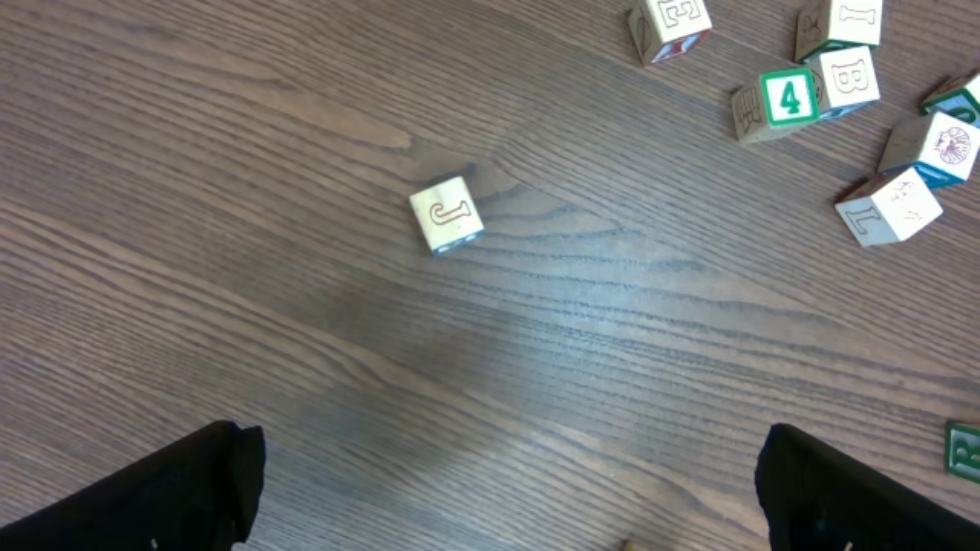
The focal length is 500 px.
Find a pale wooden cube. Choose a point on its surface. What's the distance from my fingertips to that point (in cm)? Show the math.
Where the fingertips would meet: at (487, 452), depth ≈ 9.5 cm
Pale wooden cube: at (444, 207), depth ≈ 25.6 cm
Ahead = object depth - fingertip depth = 25.6 - 9.5 = 16.1 cm
Right of the fingertips ≈ -2.3 cm
Down from the fingertips ≈ -6.9 cm
Total distance = √(ahead² + right² + down²) = √(16.1² + (-2.3)² + (-6.9)²) = 17.7 cm
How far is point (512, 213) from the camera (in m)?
0.29
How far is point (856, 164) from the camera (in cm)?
30.1
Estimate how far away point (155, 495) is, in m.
0.07
